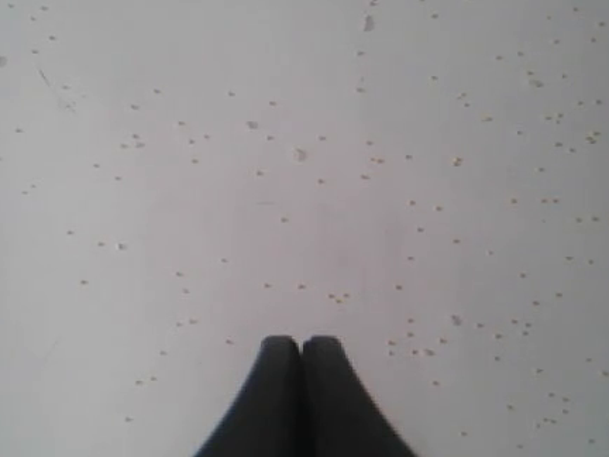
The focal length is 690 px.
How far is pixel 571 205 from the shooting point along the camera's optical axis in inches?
11.20

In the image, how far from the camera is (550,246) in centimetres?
28.5

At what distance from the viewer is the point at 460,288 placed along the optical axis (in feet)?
0.939

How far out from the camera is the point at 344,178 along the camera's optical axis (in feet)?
0.928

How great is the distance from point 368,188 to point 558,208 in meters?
0.077

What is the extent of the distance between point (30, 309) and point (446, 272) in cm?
17.0

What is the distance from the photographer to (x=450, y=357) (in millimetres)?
288

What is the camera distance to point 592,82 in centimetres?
28.2

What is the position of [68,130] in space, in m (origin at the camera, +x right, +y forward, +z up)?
(-0.096, 0.280, 0.040)

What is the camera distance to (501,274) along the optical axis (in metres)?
0.286

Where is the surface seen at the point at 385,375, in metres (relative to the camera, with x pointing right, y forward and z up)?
(0.033, 0.288, -0.060)

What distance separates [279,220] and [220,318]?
0.047 metres

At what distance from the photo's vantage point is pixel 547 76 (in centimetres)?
28.1

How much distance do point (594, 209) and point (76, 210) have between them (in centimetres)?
21.0

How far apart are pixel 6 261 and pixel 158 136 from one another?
3.16 inches

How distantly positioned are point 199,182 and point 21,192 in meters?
0.072

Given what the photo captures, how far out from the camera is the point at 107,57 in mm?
279

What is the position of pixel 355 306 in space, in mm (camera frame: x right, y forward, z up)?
(21, 286, -32)
